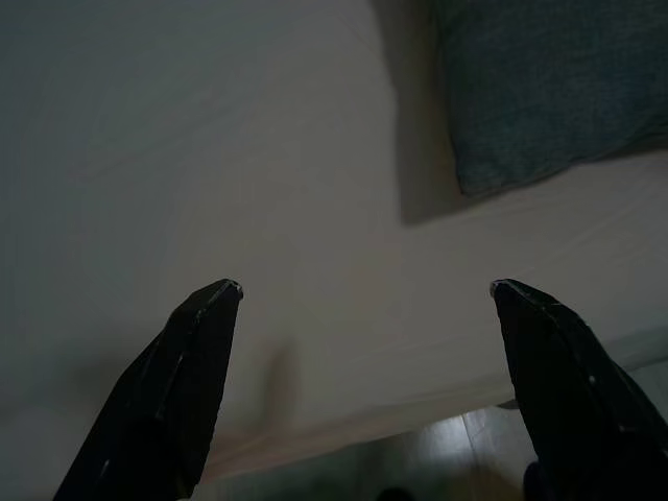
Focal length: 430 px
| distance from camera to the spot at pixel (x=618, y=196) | 29.6 cm |
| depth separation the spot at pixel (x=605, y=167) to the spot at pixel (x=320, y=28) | 9.0 cm |
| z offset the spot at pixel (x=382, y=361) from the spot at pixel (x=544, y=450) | 19.2 cm |
